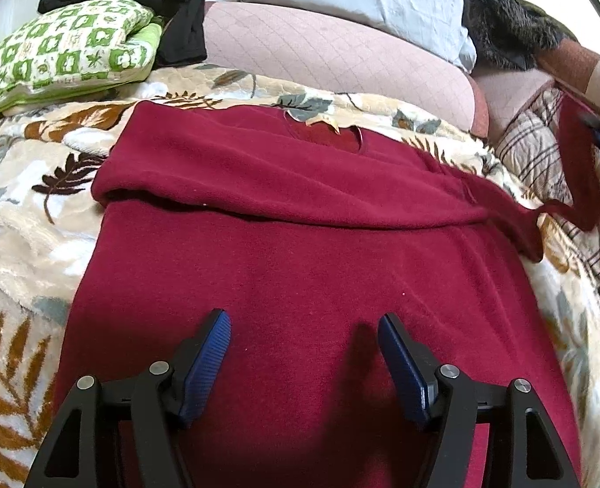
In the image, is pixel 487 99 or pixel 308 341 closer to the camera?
pixel 308 341

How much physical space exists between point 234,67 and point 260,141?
0.924 feet

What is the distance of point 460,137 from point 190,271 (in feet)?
1.96

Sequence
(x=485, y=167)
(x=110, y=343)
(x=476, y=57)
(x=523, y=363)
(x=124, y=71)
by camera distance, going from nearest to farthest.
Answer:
(x=110, y=343)
(x=523, y=363)
(x=124, y=71)
(x=485, y=167)
(x=476, y=57)

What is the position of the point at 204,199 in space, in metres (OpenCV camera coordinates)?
(-0.057, -0.027, 0.152)

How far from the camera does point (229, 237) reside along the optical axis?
14.3 centimetres

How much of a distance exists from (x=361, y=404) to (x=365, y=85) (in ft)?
1.66

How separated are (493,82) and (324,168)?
77.2 centimetres

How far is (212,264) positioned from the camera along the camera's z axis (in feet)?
0.42

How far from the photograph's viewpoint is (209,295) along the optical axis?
116 millimetres

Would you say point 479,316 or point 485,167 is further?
point 485,167

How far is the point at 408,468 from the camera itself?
0.245 feet

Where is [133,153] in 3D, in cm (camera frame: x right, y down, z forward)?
(-12.4, -6.8, 16.6)

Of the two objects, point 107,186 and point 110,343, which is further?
point 107,186

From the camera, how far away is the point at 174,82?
0.36m

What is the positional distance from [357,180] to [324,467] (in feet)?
0.65

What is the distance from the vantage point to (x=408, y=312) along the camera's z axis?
13.0 cm

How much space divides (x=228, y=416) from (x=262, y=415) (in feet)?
0.04

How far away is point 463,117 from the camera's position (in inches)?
19.35

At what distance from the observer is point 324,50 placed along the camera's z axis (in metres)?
0.40

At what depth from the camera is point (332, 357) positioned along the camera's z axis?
0.11m

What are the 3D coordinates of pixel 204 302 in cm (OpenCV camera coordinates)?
(-4.2, 2.6, 11.3)

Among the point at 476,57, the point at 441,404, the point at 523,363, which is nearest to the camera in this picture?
the point at 441,404
